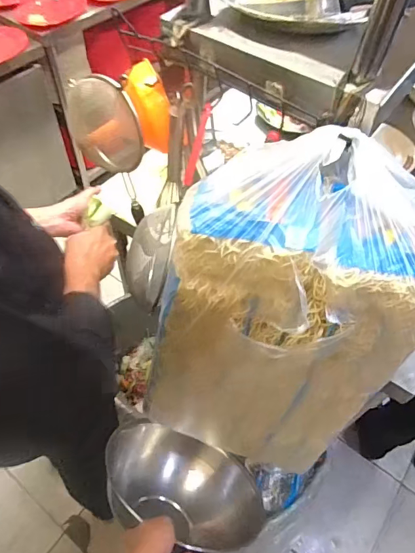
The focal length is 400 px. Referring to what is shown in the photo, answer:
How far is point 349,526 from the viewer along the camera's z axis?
54.05 inches

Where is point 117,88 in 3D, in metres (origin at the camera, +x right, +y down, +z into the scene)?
(-0.135, -0.280, 0.601)

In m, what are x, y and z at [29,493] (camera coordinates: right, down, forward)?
(-0.567, 0.689, 1.279)

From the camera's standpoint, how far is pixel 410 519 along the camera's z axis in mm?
1337

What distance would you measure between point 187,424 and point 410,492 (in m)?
0.96

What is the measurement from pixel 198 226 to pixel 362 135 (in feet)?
0.67

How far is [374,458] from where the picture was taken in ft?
4.60

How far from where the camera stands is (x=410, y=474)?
135.9cm

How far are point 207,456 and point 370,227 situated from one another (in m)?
0.62

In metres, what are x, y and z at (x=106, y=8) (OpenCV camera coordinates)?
(-0.410, -1.087, 1.638)

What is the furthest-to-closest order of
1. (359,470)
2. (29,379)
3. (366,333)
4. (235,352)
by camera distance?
(359,470) > (29,379) > (235,352) > (366,333)

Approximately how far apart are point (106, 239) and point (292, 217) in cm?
33.6

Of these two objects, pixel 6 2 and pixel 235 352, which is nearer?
pixel 235 352

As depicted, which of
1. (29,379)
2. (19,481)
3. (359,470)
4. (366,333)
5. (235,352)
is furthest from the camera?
(359,470)

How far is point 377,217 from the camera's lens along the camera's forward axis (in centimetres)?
44.6

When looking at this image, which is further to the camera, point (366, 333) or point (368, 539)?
point (368, 539)

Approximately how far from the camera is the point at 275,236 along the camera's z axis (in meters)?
0.44

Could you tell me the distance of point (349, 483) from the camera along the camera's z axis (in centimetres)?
140.4

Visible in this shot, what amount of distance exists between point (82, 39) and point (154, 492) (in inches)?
65.58

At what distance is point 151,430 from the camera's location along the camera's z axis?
0.83 metres

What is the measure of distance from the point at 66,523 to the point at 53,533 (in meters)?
0.05

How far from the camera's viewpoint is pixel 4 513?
1.22m

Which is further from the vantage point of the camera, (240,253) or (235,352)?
(235,352)
